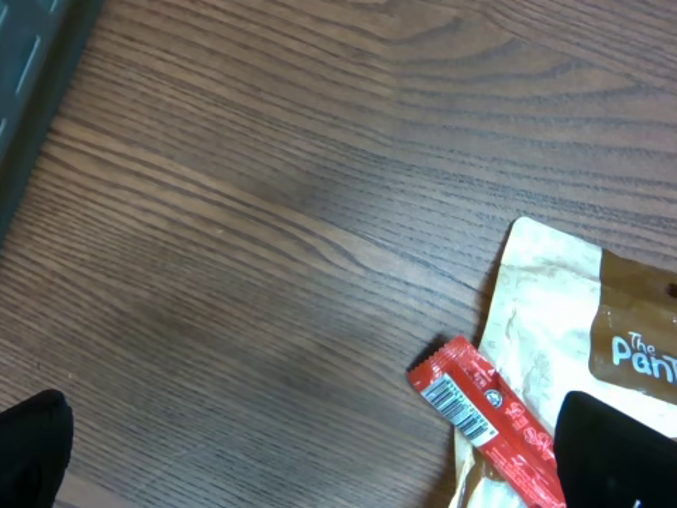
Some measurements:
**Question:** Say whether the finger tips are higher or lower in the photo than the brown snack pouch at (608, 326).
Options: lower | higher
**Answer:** lower

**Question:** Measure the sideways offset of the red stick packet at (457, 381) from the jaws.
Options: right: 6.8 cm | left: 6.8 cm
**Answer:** right: 6.8 cm

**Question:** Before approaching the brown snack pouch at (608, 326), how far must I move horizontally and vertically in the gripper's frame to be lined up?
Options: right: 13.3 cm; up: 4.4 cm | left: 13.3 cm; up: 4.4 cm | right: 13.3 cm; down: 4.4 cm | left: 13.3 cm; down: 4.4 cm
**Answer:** right: 13.3 cm; down: 4.4 cm

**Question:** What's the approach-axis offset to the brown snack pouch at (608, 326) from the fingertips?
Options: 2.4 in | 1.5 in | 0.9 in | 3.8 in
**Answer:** 3.8 in

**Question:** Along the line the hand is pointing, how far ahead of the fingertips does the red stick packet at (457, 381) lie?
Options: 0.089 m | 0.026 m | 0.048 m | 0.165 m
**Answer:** 0.089 m

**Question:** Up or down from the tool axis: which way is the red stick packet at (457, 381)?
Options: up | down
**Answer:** down

